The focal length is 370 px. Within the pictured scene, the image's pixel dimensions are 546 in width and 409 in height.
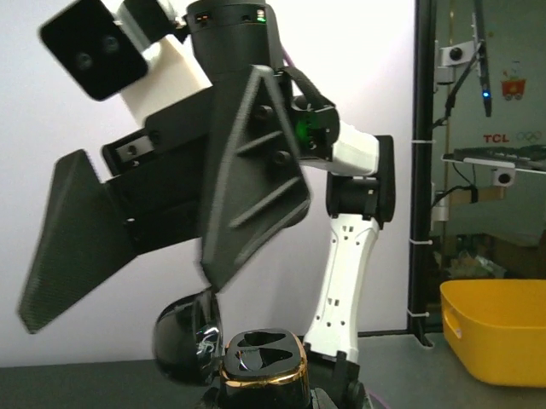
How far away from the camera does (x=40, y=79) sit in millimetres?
702

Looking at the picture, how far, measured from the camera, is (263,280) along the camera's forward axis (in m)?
0.786

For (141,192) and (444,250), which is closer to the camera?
(141,192)

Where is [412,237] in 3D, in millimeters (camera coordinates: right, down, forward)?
(292, 69, 779)

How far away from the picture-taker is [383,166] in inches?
20.13

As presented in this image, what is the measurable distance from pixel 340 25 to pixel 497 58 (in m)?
2.247

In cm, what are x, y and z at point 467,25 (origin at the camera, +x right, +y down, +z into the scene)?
(124.8, -114.4, 238.2)

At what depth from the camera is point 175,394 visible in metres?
0.642

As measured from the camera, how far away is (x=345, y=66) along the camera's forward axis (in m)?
0.727

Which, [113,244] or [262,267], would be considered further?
[262,267]

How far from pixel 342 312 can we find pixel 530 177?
2765 millimetres

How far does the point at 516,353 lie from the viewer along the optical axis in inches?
23.44

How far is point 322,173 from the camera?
759 millimetres

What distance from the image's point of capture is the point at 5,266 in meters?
0.747

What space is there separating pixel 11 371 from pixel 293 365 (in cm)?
88.0

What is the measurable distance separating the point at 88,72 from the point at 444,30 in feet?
8.937

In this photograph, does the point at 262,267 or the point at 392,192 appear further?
the point at 262,267
